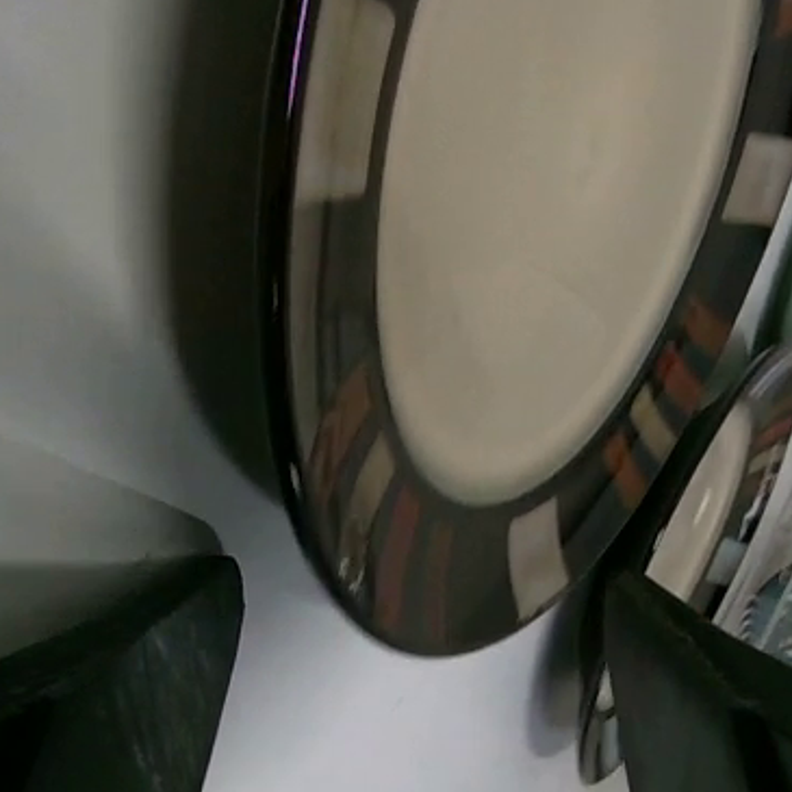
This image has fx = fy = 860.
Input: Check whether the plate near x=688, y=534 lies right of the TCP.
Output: yes
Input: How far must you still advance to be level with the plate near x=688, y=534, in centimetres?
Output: 17.7
